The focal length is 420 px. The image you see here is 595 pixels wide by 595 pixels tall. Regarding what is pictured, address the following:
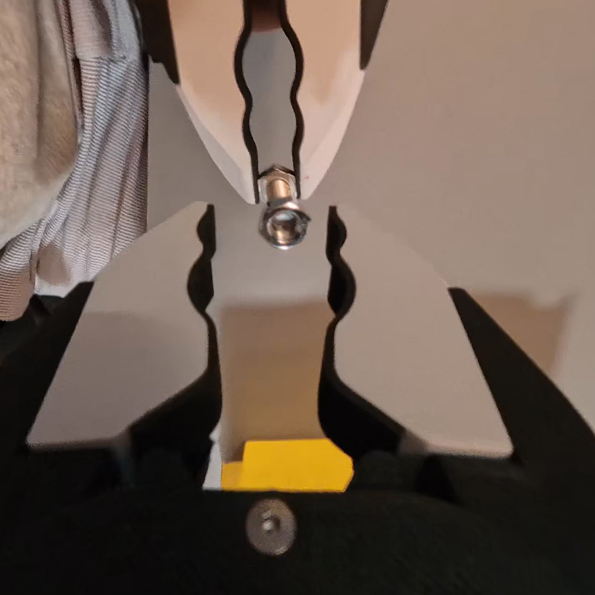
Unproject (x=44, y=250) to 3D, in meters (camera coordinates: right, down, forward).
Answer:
(-0.243, -0.048, 0.390)

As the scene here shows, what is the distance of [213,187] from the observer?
11.71 inches

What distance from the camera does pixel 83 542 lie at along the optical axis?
0.172 ft

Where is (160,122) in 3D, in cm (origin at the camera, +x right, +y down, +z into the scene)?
(-9.4, -12.2, 27.0)

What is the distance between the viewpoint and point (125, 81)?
33.9 cm

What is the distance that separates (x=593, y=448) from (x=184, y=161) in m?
0.276

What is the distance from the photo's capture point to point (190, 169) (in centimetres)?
28.9

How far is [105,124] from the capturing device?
0.347 meters

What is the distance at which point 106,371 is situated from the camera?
2.94 inches

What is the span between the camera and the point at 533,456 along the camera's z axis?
6.9 centimetres

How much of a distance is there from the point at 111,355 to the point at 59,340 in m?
0.011

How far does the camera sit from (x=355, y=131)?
0.936ft

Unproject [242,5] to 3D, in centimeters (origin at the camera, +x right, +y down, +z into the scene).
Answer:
(-1.9, -10.4, 13.4)

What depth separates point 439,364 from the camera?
0.081 meters
